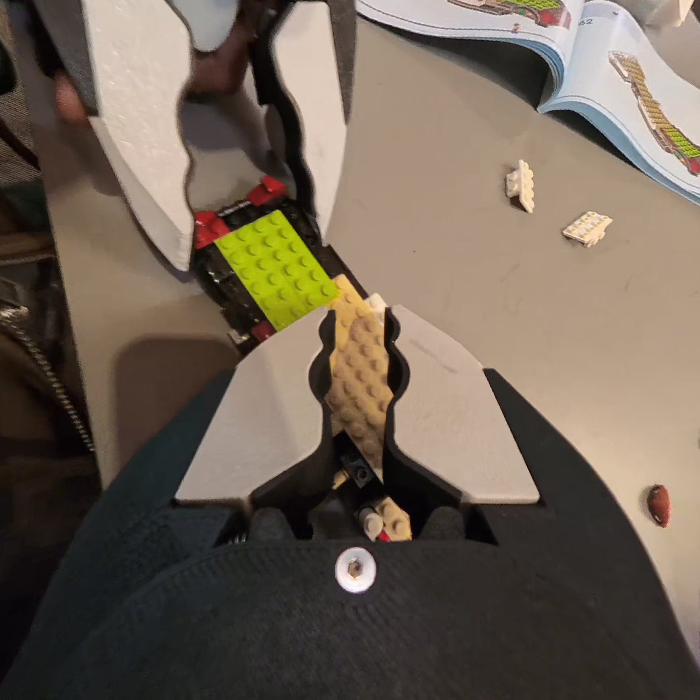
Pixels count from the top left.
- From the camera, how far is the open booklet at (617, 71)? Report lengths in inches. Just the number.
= 9.3
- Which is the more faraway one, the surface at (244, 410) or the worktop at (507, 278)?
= worktop at (507, 278)
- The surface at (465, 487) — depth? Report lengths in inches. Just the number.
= 2.6
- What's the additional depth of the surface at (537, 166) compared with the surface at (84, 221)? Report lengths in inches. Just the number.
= 2.6
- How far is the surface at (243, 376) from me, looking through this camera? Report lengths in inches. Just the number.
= 3.7
